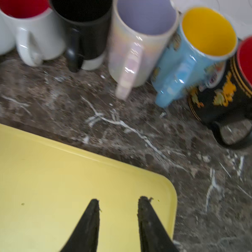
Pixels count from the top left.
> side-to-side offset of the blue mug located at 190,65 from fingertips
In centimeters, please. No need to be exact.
Taken left-right from the claw, the blue mug located at 190,65 is located 9 centimeters to the right.
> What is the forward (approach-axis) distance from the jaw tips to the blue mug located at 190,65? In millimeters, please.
The forward offset of the blue mug located at 190,65 from the gripper's fingertips along the approach axis is 131 millimeters.
